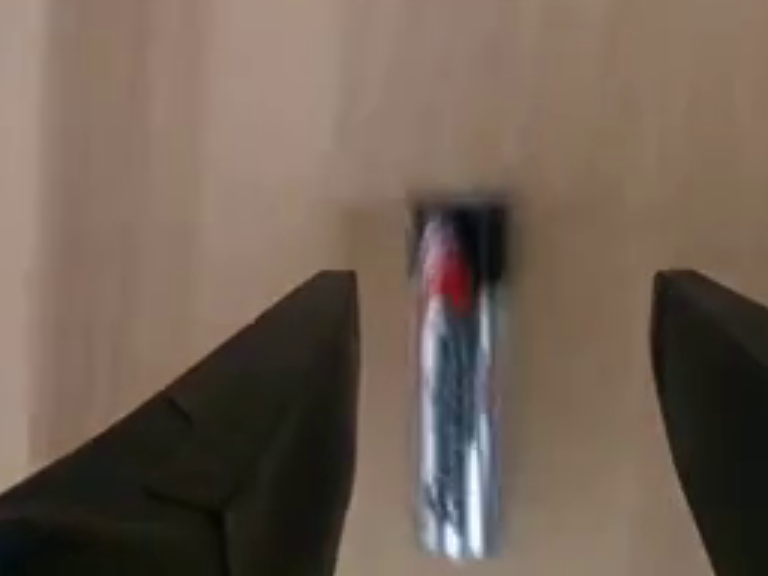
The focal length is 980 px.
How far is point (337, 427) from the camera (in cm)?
10.0
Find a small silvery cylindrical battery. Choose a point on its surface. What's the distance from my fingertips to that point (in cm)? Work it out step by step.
Where the fingertips would meet: pixel (503, 318), depth ≈ 11.0 cm
Small silvery cylindrical battery: pixel (454, 226), depth ≈ 13.9 cm
Ahead = object depth − fingertip depth = 13.9 − 11.0 = 2.9 cm
Right of the fingertips ≈ -0.4 cm
Down from the fingertips ≈ -0.8 cm
Distance = √(ahead² + right² + down²) = √(2.9² + (-0.4)² + (-0.8)²) = 3.0 cm
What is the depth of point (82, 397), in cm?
15.3
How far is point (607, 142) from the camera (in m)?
0.142
